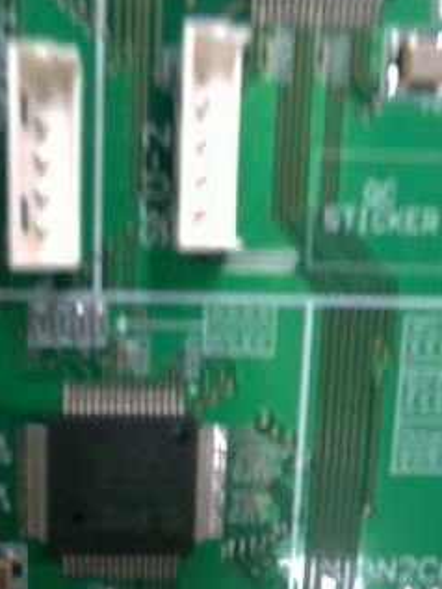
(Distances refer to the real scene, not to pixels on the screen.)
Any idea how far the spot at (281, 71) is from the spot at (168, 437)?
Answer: 24 millimeters
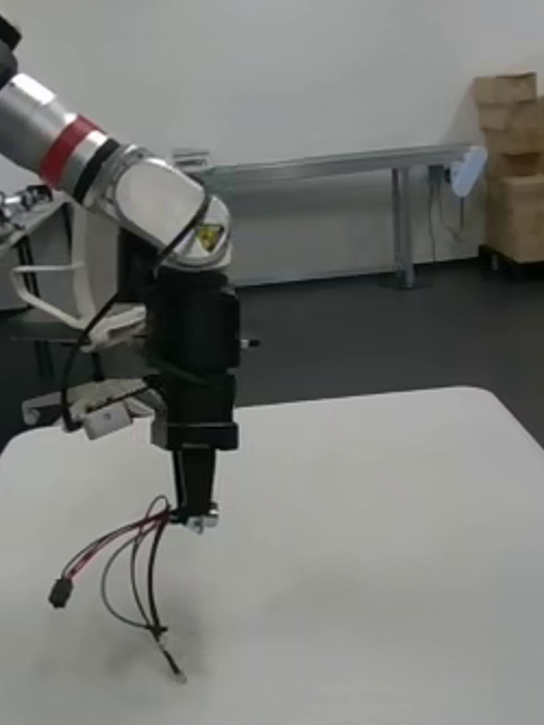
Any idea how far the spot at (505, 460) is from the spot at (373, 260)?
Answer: 4294 millimeters
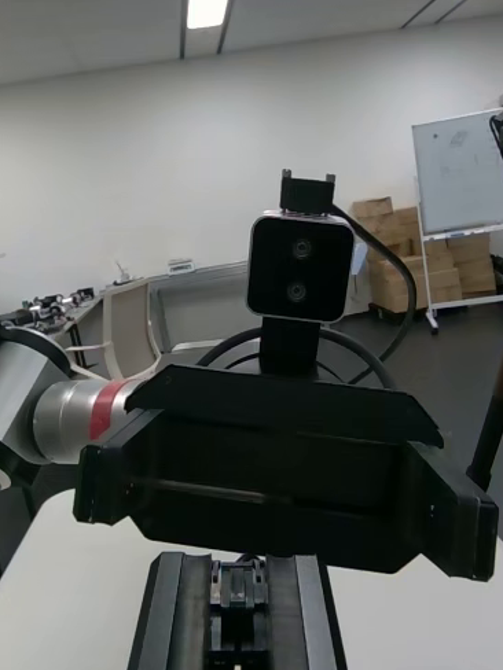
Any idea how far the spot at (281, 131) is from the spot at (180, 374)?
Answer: 4951 millimeters
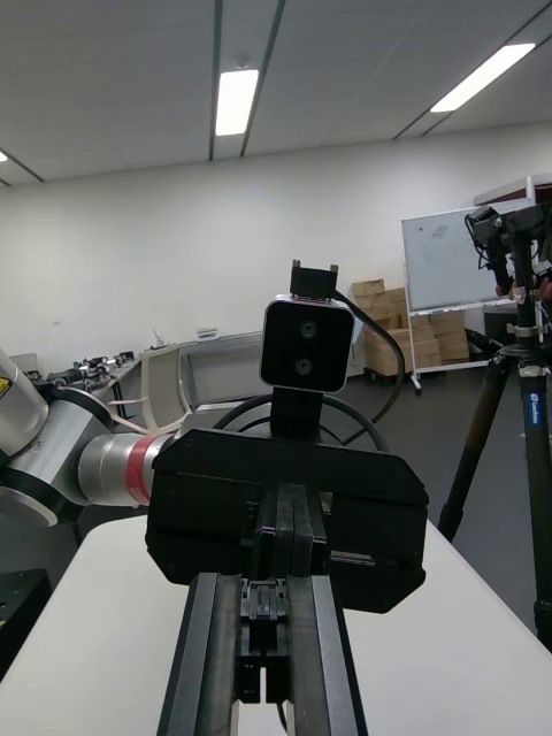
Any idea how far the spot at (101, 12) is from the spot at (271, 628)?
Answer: 3071 millimeters
